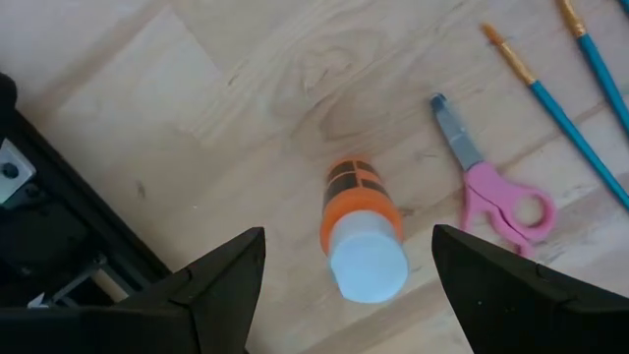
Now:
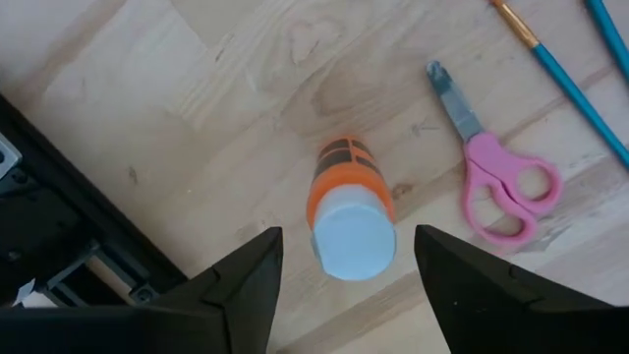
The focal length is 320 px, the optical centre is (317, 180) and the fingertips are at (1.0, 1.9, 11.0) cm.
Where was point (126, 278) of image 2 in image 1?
[132, 293]
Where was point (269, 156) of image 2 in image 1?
[278, 177]
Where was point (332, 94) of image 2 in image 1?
[340, 120]
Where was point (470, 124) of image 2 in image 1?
[470, 154]
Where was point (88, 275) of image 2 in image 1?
[94, 289]
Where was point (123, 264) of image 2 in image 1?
[129, 279]
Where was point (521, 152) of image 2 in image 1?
[518, 182]
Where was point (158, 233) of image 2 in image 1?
[164, 248]
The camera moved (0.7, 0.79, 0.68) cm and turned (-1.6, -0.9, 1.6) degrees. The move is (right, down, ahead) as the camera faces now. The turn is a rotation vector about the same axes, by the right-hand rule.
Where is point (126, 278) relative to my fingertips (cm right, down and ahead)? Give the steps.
Match in image 1: (132, 293)
Lens distortion: small, but there's too little parallax to triangulate reliably
Estimated depth ≈ 22.6 cm
Right of the camera ≈ -13.7 cm
Down from the camera ≈ 7.1 cm
From the fingertips = (right, down, depth) − fingertips = (-13.7, 7.1, 22.6) − (1.0, 1.9, 11.0) = (-14.7, 5.2, 11.6) cm
Is that point where the fingertips would close? no
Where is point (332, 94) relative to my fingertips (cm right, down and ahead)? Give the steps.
Match in image 1: (340, 120)
Lens distortion: small
Without the rotation = (340, 120) rotated by (1.6, 0.9, -1.6) degrees = (343, 110)
Disparity in y = 110 − 94 = 16 px
Pixels from centre = 110 − 180 = -70 px
Depth = (focal length × move down − pixels from centre × move ahead) / disparity = (320 × 0.79 − (-70) × 0.68) / 16 = (252.8 − (-47.6)) / 16 = 300.4 / 16 = 18.8 cm
Right of the camera = (x − centre x) × depth / focal length = (332 − 317) × 18.8 / 320 = 0.9 cm
Down from the camera = (y − centre y) × depth / focal length = (94 − 180) × 18.8 / 320 = -5.1 cm
From the fingertips = (right, down, depth) − fingertips = (0.9, -5.1, 18.8) − (1.0, 1.9, 11.0) = (-0.1, -7.0, 7.8) cm
Is that point where the fingertips would close? no
